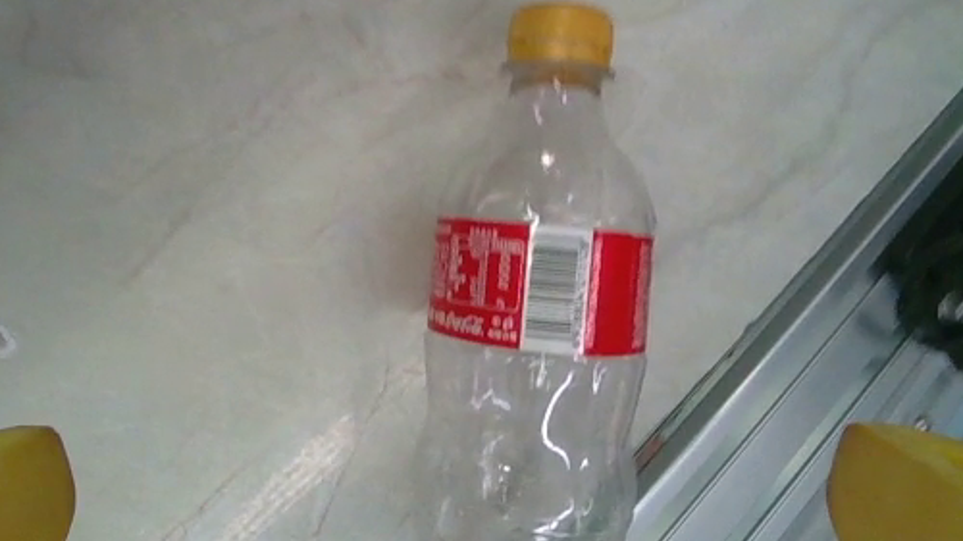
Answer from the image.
Query: Of the rail at pixel x=802, y=355 or the yellow-capped bottle at pixel x=540, y=316, which would a left-moving sweep hit last?
[a] the rail
[b] the yellow-capped bottle
Result: b
Query: To get the rail at pixel x=802, y=355 sharp after focusing on the yellow-capped bottle at pixel x=540, y=316, would the focus have to move farther out?
[a] no
[b] yes
Result: b
Query: Poking the yellow-capped bottle at pixel x=540, y=316 so it drifts toward the rail at pixel x=802, y=355: left or right side, as the camera sees it?
[a] right
[b] left
Result: b
Query: If the two were slid sideways, each keeping its distance from the camera, until they overlapped in the picture, which of the yellow-capped bottle at pixel x=540, y=316 or the rail at pixel x=802, y=355 would be partly hidden?
[a] the yellow-capped bottle
[b] the rail
Result: b
